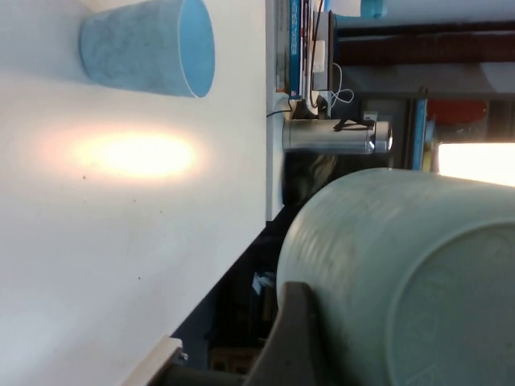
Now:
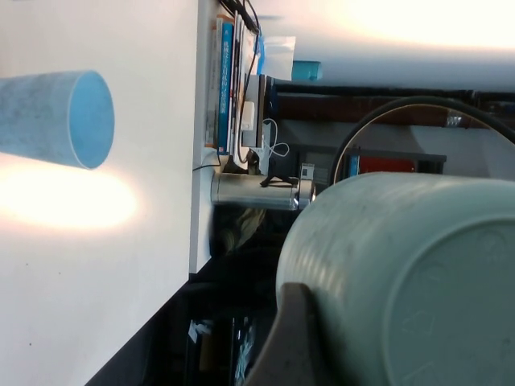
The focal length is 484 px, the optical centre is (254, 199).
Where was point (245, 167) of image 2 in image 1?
[316, 112]
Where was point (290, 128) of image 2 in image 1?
[350, 75]
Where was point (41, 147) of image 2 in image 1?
[151, 77]
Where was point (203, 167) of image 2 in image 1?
[275, 113]
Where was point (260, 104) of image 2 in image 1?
[330, 44]
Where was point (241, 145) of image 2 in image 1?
[312, 89]
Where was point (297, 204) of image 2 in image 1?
[373, 147]
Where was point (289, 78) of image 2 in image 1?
[357, 14]
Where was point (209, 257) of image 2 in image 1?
[282, 206]
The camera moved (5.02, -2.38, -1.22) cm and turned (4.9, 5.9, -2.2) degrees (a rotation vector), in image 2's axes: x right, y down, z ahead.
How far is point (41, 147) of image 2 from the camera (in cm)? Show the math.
In image 1: (151, 77)
Lens distortion: small
Without the rotation = (151, 77) rotated by (-4.9, -5.9, 2.2) degrees = (104, 113)
Shift in x = 104 - 41 = 63 px
Pixels from centre = 104 - 254 = -150 px
Depth = (focal length * move right - pixels from centre * move ahead) / shift = (484 * 5.02 - (-150) * (-1.22)) / 63 = (2429.68 - 183) / 63 = 2246.68 / 63 = 35.7 cm
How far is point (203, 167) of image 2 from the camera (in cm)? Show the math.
In image 1: (275, 113)
Lens distortion: small
Without the rotation = (275, 113) rotated by (-4.9, -5.9, 2.2) degrees = (228, 155)
Shift in x = 228 - 203 = 25 px
Pixels from centre = 228 - 254 = -26 px
Depth = (focal length * move right - pixels from centre * move ahead) / shift = (484 * 5.02 - (-26) * (-1.22)) / 25 = (2429.68 - 31.72) / 25 = 2397.96 / 25 = 95.9 cm
